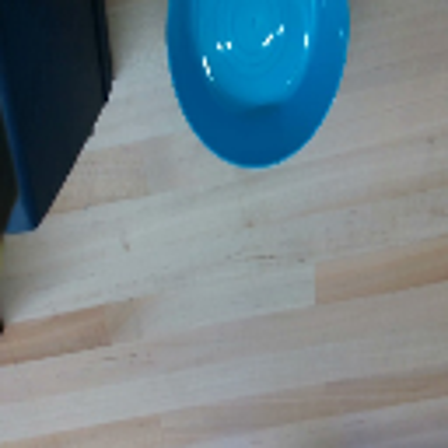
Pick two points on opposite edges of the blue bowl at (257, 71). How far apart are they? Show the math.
True span: about 11.7 cm
Opposite edges: (173, 84), (337, 84)
Apparent span = 337 - 173 = 164 px
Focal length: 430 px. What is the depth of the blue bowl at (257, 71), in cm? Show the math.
Distance = focal length * true span / apparent span = 430 * 11.7 / 164 = 30.7 cm
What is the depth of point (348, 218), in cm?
37.3
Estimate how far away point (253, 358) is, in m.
0.419
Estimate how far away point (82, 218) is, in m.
0.362
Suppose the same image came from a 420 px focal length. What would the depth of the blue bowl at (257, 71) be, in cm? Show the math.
Distance = focal length * true span / apparent span = 420 * 11.7 / 164 = 30.0 cm
